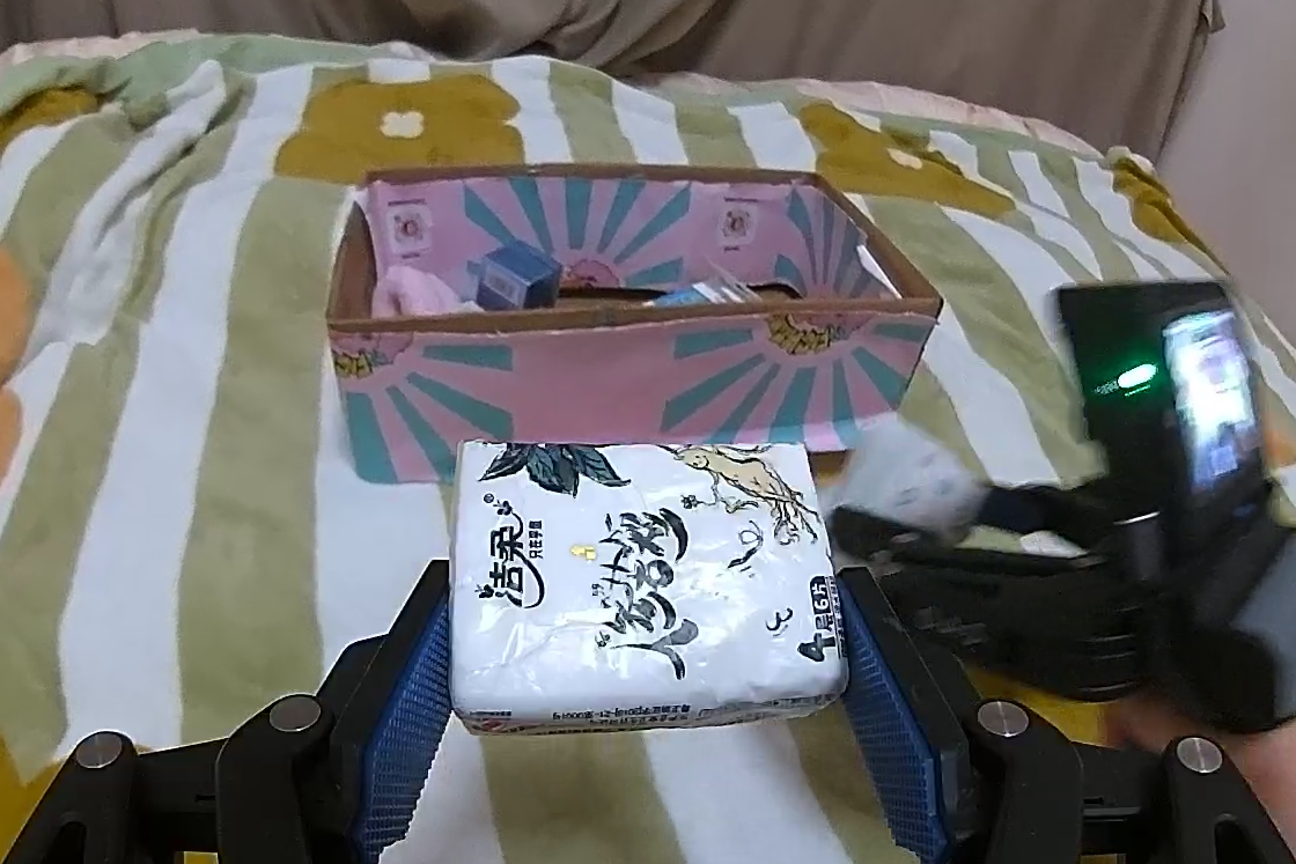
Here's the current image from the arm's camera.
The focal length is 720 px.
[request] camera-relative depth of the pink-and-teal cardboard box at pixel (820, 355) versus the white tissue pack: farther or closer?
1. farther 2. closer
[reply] 1.
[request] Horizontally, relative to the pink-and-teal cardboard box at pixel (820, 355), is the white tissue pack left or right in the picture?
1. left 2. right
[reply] 1.
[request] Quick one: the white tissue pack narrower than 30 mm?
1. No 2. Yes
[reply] 1.
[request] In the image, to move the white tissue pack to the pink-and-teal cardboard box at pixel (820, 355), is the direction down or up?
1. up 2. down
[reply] 1.
